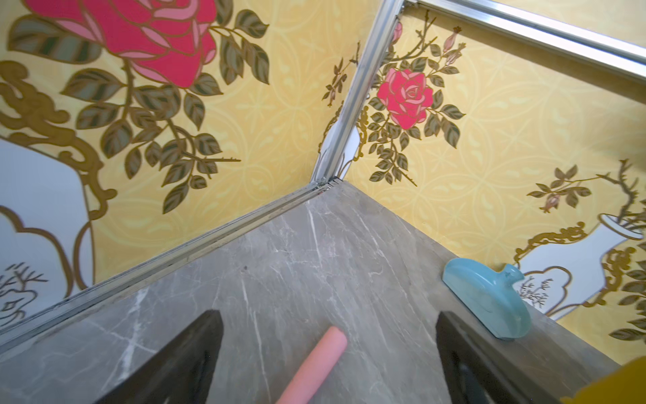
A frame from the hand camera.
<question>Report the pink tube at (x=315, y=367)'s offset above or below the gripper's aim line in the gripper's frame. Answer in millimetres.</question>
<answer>It's 135 millimetres down.</answer>
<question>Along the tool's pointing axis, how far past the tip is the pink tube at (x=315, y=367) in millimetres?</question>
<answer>55 millimetres ahead.</answer>
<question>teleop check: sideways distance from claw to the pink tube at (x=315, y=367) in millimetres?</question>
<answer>It comes to 9 millimetres to the left.</answer>
